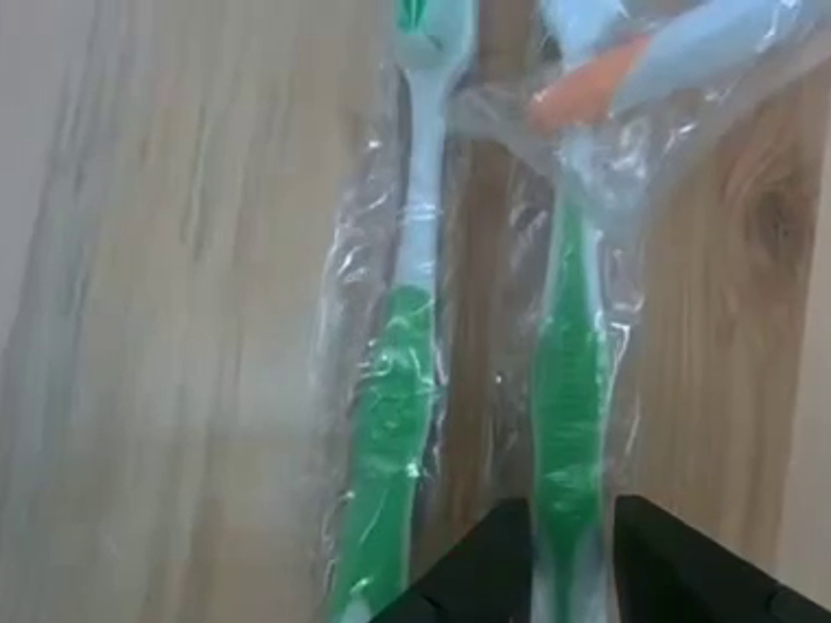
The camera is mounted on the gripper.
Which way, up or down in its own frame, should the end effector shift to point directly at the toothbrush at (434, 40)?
Up.
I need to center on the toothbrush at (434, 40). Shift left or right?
Left.
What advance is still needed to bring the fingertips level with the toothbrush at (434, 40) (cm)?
Approximately 3.7 centimeters.
